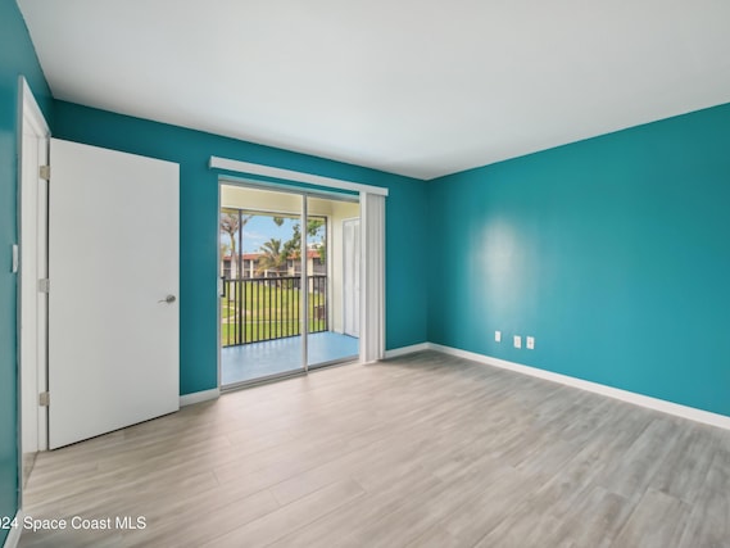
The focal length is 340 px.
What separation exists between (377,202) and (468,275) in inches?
61.6

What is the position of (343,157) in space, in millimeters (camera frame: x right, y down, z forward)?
(-245, -1378, 4018)

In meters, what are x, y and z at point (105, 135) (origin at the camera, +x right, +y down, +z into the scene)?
(-2.10, -1.13, 2.88)

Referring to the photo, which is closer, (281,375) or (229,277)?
(281,375)

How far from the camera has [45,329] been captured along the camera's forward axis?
2.45m

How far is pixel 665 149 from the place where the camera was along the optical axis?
9.22 ft

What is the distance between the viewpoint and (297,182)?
3866 mm

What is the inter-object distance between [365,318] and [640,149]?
3.36m

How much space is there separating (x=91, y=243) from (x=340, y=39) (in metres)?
2.26

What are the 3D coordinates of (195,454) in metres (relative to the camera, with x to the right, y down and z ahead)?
(-1.13, 1.21, 2.34)

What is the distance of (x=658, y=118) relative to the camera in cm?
281

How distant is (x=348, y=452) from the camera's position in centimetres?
232

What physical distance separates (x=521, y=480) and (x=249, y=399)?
239 cm

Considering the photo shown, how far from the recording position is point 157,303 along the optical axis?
9.53 ft

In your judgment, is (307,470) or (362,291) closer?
(307,470)

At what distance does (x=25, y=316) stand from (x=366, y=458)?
2433 millimetres

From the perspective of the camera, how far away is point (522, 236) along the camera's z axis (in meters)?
3.89

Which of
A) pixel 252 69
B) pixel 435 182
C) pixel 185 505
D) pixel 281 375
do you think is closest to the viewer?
pixel 185 505

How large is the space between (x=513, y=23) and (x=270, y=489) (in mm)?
2853

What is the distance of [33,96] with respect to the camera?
203 centimetres

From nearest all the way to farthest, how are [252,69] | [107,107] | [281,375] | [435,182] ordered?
[252,69] → [107,107] → [281,375] → [435,182]

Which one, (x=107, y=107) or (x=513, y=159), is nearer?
(x=107, y=107)

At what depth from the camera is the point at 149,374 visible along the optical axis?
9.40 ft
